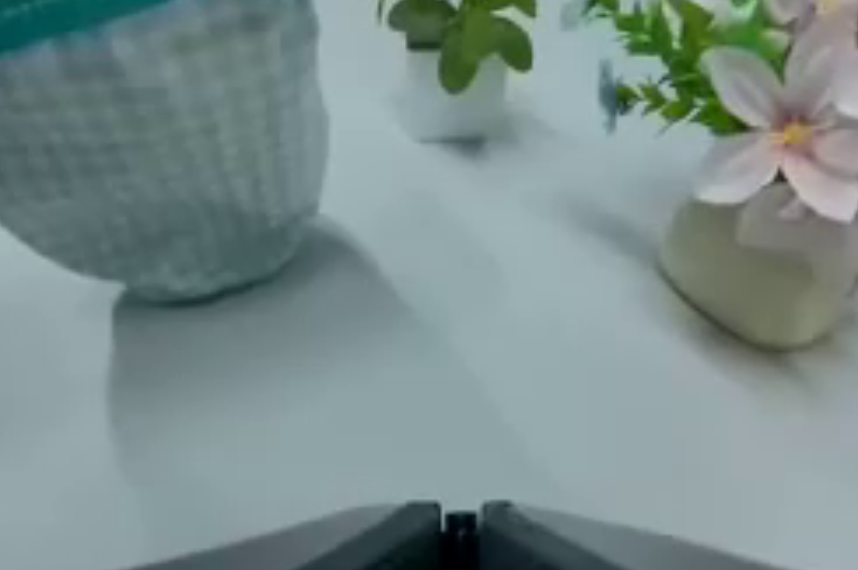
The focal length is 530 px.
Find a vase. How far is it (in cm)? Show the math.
Position in the image: (436, 117)
Edge pixels: (400, 96), (506, 96)
Apparent size = 506 - 400 = 106 px
Actual size ≈ 6.9 cm
Depth = focal length × actual size / apparent size = 530 × 6.9 / 106 = 34.5 cm
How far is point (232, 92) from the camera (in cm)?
15.0
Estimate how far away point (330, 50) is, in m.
0.47
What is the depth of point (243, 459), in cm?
17.9
